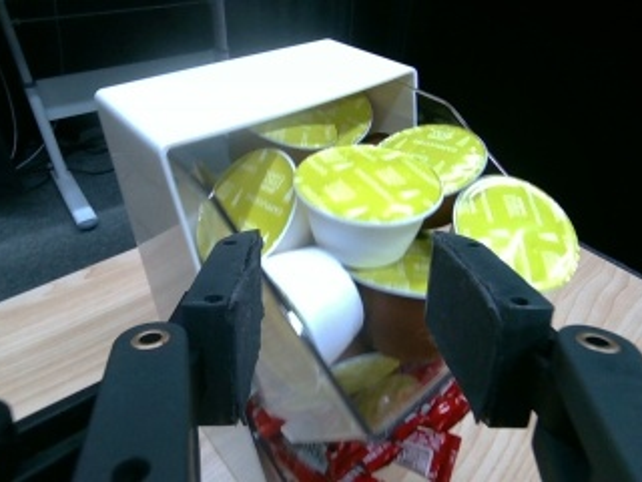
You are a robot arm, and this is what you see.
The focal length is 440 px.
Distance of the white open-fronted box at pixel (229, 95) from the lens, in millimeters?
It's about 180 mm away.

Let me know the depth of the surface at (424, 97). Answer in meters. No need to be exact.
Maybe 0.22 m.

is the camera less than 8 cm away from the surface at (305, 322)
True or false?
False

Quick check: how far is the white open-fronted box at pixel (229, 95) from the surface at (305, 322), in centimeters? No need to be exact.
About 10 cm.

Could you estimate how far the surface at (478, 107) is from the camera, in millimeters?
I'd estimate 1418 mm.

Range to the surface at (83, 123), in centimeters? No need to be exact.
Somewhere near 188 cm.

